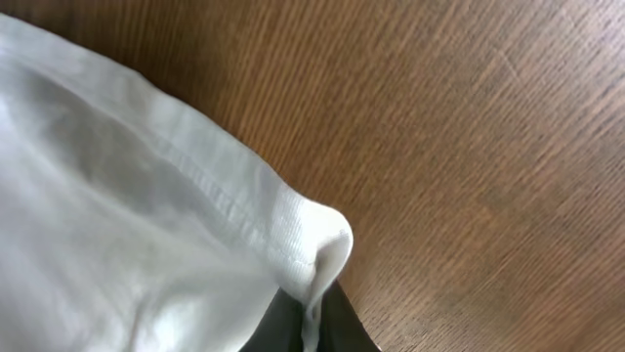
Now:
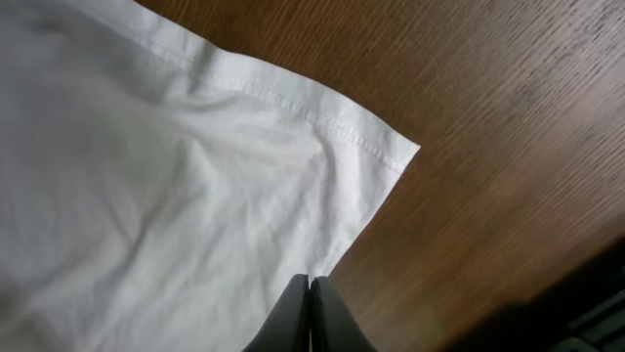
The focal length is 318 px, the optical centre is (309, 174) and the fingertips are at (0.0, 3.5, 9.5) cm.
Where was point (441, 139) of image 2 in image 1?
[527, 169]
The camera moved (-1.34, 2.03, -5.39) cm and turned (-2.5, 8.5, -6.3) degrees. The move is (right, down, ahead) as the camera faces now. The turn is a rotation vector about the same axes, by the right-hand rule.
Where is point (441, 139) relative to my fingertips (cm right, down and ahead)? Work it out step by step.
Match in image 1: (527, 169)
Lens distortion: small
Without the rotation = (527, 169) rotated by (2.5, -8.5, 6.3) degrees = (464, 176)
Shift in y = 176 - 139 = 37 px
Pixels from centre = 176 - 174 = 2 px
Depth = (focal length * move down - pixels from centre * move ahead) / shift = (318 * 2.03 - 2 * (-5.39)) / 37 = (645.54 - (-10.78)) / 37 = 656.32 / 37 = 17.7 cm
Right of the camera = (x - centre x) * depth / focal length = (441 - 309) * 17.7 / 318 = 7.3 cm
Down from the camera = (y - centre y) * depth / focal length = (139 - 174) * 17.7 / 318 = -1.9 cm
Offset = (right, down, depth) - fingertips = (7.3, -1.9, 17.7) - (0.0, 3.5, 9.5) = (7.3, -5.4, 8.2) cm
Between the fingers? no
